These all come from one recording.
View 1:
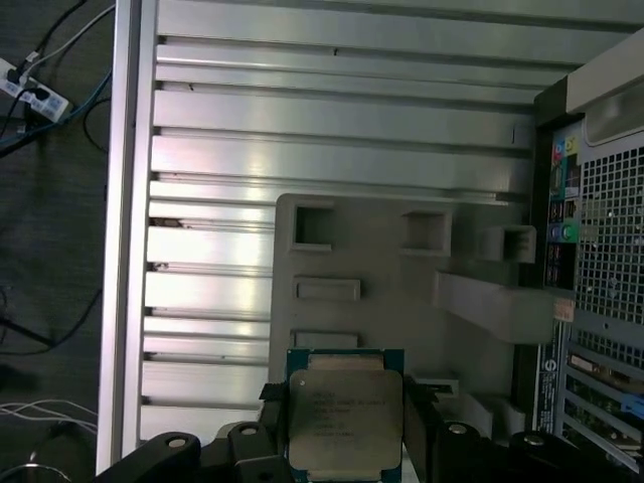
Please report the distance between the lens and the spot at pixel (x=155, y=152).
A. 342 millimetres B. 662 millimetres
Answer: A.
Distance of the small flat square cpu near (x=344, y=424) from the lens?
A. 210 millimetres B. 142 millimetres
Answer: B.
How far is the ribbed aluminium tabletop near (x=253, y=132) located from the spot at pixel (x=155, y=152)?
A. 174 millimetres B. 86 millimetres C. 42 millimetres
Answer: B.
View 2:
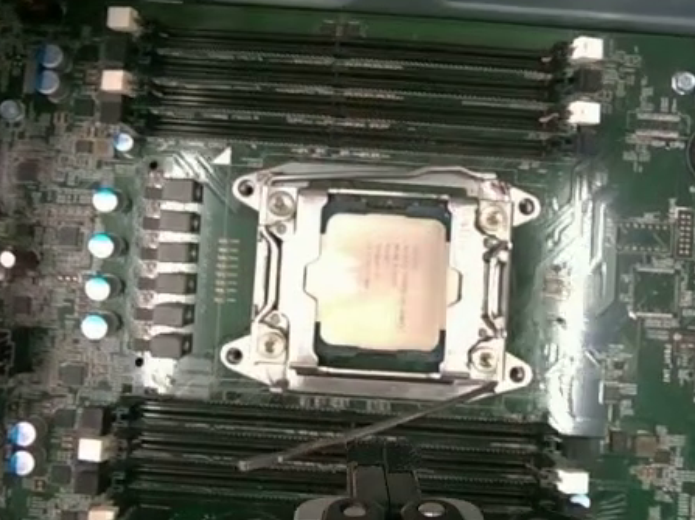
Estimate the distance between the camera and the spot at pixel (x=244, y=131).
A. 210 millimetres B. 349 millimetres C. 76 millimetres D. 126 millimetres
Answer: A.
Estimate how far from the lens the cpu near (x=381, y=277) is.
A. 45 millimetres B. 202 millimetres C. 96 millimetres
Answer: B.
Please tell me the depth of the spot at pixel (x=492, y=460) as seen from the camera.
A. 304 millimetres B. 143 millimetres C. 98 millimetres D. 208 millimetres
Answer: D.
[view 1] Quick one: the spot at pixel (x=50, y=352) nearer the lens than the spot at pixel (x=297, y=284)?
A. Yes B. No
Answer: B.
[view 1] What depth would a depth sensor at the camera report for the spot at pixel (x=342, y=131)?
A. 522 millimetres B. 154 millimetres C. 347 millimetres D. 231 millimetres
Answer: C.
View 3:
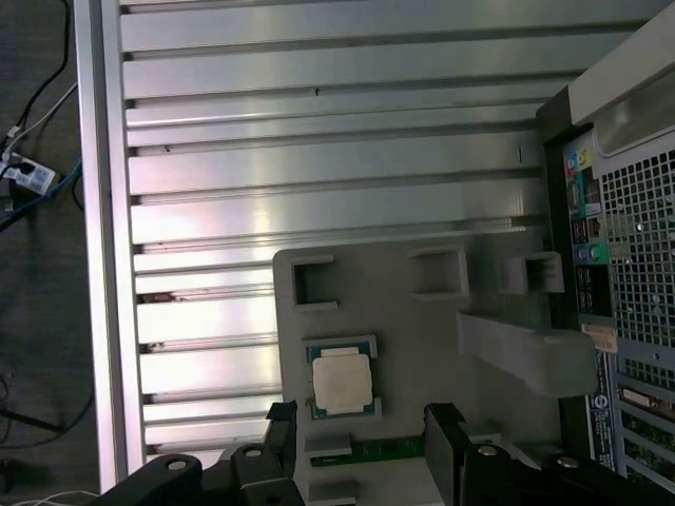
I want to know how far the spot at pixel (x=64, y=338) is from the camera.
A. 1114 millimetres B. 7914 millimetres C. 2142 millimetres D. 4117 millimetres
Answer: A.
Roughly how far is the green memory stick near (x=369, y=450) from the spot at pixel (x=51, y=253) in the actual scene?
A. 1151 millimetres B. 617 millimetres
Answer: A.
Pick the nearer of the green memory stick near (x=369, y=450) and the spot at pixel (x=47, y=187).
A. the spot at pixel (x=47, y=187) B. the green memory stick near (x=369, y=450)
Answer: B.
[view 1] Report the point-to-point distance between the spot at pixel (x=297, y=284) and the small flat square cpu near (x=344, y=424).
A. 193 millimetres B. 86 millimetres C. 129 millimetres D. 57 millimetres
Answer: A.
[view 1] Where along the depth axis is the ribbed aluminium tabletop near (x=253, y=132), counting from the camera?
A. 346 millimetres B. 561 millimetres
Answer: A.
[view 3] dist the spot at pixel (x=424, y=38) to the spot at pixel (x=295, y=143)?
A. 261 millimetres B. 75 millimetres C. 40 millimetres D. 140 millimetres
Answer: D.
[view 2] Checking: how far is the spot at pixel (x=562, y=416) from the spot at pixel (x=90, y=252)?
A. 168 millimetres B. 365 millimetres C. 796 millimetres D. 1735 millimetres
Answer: A.
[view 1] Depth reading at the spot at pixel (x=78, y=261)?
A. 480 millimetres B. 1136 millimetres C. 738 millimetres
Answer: B.
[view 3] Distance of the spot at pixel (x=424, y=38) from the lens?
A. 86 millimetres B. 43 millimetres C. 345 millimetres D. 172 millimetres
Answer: C.
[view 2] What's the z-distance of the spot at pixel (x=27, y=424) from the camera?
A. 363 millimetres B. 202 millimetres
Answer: B.
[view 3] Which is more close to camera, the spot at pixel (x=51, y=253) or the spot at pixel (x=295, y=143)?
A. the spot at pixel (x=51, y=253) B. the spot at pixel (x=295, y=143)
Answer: B.
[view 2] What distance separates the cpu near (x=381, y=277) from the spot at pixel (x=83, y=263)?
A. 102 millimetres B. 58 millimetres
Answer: A.
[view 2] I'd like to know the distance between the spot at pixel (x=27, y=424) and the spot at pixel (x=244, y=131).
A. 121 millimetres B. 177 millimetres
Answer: A.
